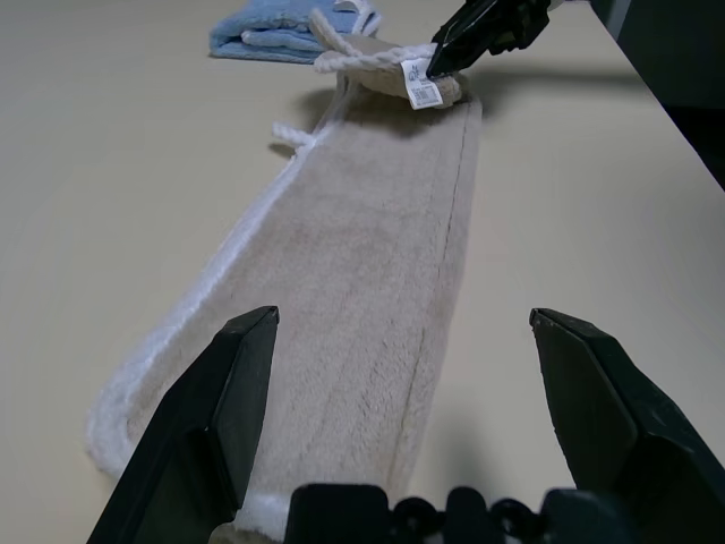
please estimate depth for pixel (445, 192)
(Unit: m) Round it.
=> Approximately 0.28 meters.
Which lies at a shorter distance from the camera: pixel (542, 150) or pixel (562, 291)?
=> It looks like pixel (562, 291) is nearer.
Is the camera closer to pixel (645, 300) than to pixel (53, 138)? (Y/N)
=> Y
